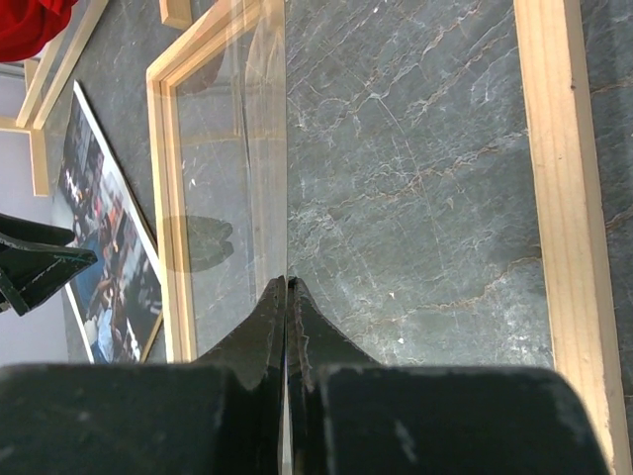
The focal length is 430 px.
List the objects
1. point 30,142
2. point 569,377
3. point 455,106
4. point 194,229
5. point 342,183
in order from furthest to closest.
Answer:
point 30,142 → point 194,229 → point 342,183 → point 455,106 → point 569,377

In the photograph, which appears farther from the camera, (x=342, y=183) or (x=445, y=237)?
(x=342, y=183)

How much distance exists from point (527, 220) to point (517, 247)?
0.012 meters

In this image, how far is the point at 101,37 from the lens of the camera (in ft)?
1.721

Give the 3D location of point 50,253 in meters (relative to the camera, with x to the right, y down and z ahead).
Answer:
(-0.248, 0.015, 0.383)

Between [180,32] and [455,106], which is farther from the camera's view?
[180,32]

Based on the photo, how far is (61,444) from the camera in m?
0.029

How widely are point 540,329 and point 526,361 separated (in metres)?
0.015

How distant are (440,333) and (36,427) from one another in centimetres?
20.0

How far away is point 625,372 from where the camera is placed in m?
0.159

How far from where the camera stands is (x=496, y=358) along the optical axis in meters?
0.191

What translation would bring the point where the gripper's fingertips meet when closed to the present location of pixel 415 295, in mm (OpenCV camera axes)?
(60, 12, 69)

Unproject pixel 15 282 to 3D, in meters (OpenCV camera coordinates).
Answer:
(-0.268, 0.040, 0.363)

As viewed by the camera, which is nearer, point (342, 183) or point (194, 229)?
point (342, 183)

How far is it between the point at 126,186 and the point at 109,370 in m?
0.490

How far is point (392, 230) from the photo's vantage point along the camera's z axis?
22.7 cm

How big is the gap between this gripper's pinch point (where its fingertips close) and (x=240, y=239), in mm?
182

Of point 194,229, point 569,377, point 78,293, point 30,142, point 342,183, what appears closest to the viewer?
point 569,377

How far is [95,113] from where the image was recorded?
1.815 feet

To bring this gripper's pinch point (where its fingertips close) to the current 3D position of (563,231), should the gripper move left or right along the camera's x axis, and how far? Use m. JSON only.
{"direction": "right", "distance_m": 0.096}

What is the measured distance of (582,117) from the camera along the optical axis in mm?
153

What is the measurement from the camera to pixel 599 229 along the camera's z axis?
15.7 centimetres

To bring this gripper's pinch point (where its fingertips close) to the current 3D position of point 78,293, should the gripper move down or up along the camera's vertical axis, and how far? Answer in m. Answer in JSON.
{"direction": "down", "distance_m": 0.069}

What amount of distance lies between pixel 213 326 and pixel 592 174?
0.293 m

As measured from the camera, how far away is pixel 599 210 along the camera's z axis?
159mm

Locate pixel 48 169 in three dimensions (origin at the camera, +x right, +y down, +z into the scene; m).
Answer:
(-0.498, -0.126, 0.763)

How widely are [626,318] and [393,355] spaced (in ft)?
0.347
